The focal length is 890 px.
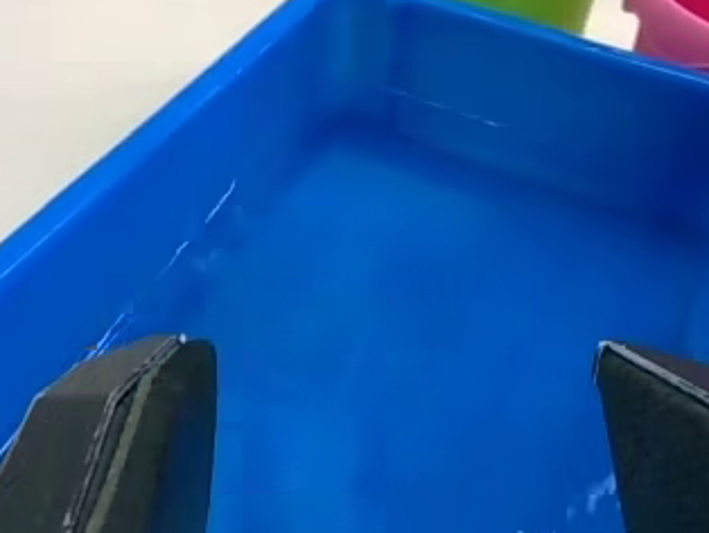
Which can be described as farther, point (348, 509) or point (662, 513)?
point (348, 509)

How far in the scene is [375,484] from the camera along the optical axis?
0.728ft

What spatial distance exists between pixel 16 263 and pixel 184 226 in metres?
0.075

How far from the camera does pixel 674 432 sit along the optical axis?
0.247 ft

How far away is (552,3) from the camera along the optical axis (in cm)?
35.3

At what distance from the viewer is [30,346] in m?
0.211

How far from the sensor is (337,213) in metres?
0.321

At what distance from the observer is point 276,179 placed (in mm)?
322

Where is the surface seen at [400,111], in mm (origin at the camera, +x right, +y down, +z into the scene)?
(18, -60, 349)

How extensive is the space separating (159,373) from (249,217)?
0.755 feet

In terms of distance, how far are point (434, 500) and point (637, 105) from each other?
167 millimetres

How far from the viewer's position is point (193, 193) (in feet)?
0.872

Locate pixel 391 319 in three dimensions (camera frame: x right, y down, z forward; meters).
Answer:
(0.012, 0.017, 0.277)

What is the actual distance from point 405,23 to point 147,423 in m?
0.278

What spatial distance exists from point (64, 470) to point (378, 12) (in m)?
0.285

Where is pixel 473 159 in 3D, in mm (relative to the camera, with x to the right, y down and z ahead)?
(46, -41, 347)

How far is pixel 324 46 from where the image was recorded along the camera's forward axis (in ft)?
1.077

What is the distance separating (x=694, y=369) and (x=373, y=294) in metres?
0.209

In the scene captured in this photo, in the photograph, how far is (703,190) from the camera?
1.029ft
